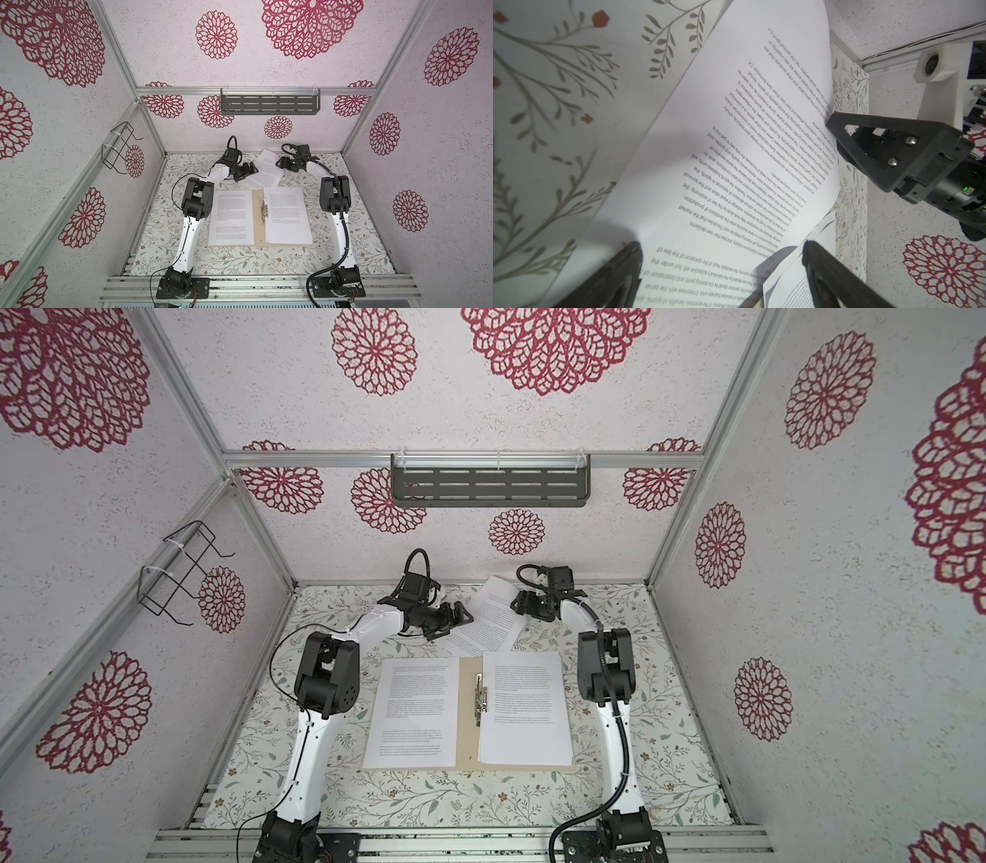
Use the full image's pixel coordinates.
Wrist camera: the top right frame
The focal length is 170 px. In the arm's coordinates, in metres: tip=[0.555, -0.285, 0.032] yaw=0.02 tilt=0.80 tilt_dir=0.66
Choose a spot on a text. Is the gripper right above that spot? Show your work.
Text: pixel (715, 234)
Where the gripper would land: (691, 229)
Gap right in the image ~ 0.021 m
Gap up in the image ~ -0.010 m
Image right, in the arm's axes = (cos(yaw), sin(yaw)) = (cos(0.02), sin(0.02)) = (1.000, 0.020)
Image up, in the arm's axes = (-sin(yaw), cos(yaw)) = (-0.020, 1.000)
Move = gap right * image right + gap up * image up = 0.021 * (1.000, 0.020) + (-0.010) * (-0.020, 1.000) = (0.021, -0.010) m
Goal = tip + move = (0.555, -0.285) + (0.021, -0.010) = (0.576, -0.295) m
Length of the move = sqrt(0.021**2 + (-0.010)**2) = 0.023 m
Lined up (within 0.02 m)? 0.023 >= 0.02, so no
